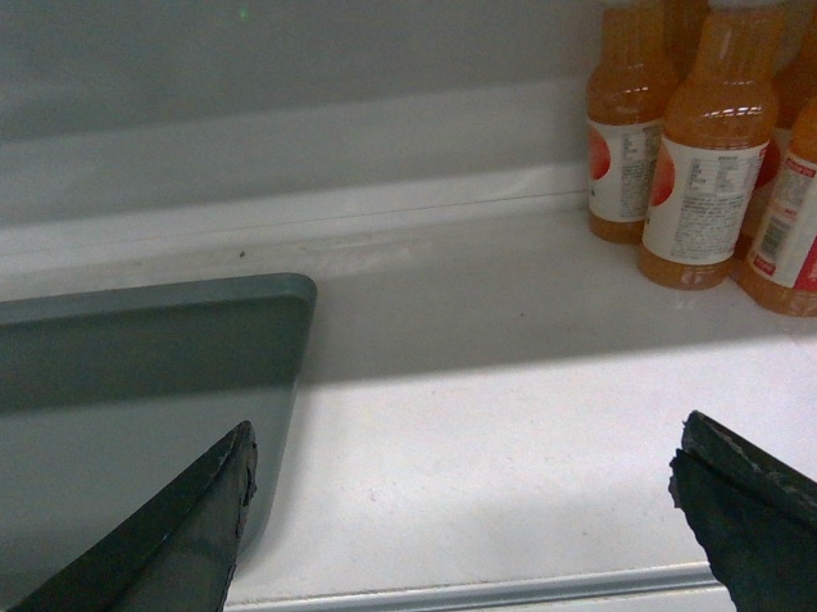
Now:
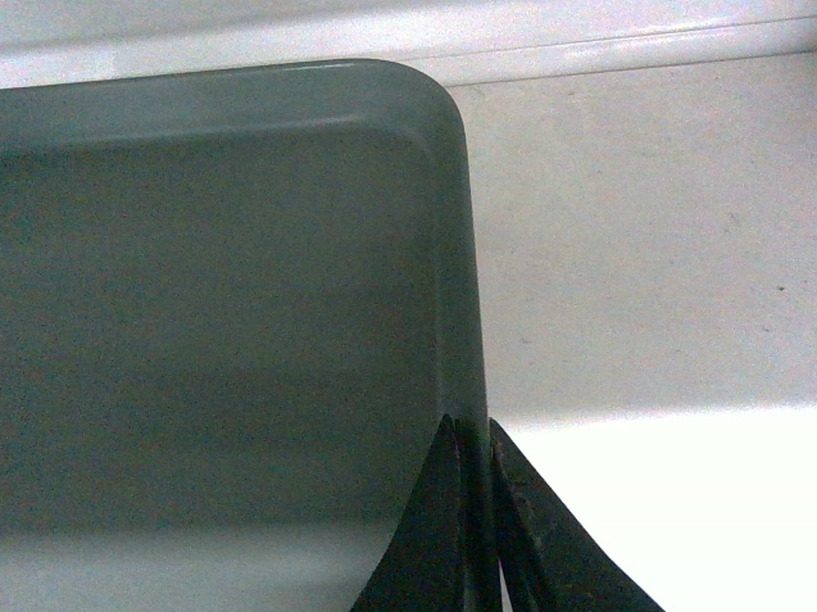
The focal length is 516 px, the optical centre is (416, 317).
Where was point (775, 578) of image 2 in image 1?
[496, 438]
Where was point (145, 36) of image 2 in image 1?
[166, 199]
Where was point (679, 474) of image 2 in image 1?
[452, 398]
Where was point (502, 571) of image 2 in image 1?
on the gripper
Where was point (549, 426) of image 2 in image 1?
[382, 382]
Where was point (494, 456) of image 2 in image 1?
on the gripper
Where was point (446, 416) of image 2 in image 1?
on the gripper
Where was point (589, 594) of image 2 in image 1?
on the gripper
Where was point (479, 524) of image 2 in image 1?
on the gripper
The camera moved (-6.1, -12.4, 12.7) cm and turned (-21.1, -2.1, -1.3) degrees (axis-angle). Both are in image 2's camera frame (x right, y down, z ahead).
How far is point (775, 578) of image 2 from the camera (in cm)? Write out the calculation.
In image 1: (496, 438)
Lens distortion: small
Corrected for the turn = (496, 438) rotated by (21.1, 2.1, 1.3) degrees = (514, 248)
Parallax in y = 248 - 578 = -330 px
Pixels from centre = 248 - 317 = -69 px
Depth = (focal length · move down - pixels from centre · move ahead) / parallax = (516 · (-12.4) - (-69) · 12.7) / (-330) = (-6398.4 - (-876.3)) / (-330) = -5522.1 / (-330) = 16.7 cm
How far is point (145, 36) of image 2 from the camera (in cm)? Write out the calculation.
In image 1: (166, 199)
Lens distortion: small
Corrected for the turn = (166, 199) rotated by (21.1, 2.1, 1.3) degrees = (153, -33)
Parallax in y = -33 - 36 = -69 px
Pixels from centre = -33 - 317 = -350 px
Depth = (focal length · move down - pixels from centre · move ahead) / parallax = (516 · (-12.4) - (-350) · 12.7) / (-69) = (-6398.4 - (-4445)) / (-69) = -1953.4 / (-69) = 28.3 cm
